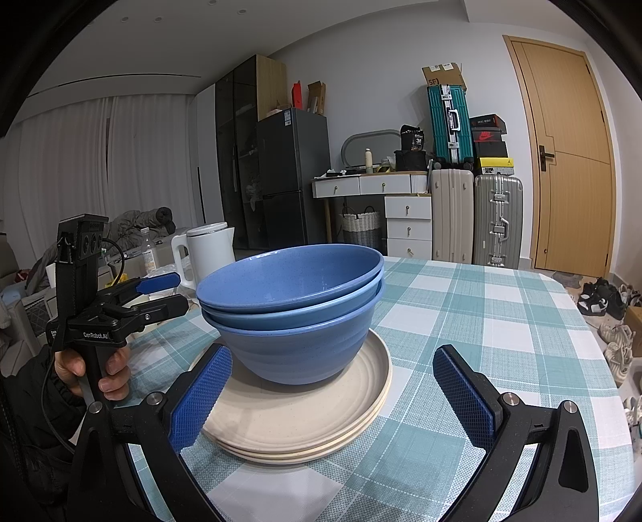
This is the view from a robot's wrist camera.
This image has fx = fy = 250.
Could you estimate how far point 464,211 is from the camera? Answer in a sentence.
The picture puts point 464,211 at a depth of 1.59 meters.
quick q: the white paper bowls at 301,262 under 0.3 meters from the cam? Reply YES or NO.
I can't see the white paper bowls here.
From where the camera stands, is point 307,225 or point 231,211 closer? Answer in a sentence.
Between point 231,211 and point 307,225, the nearer to the camera turns out to be point 307,225.
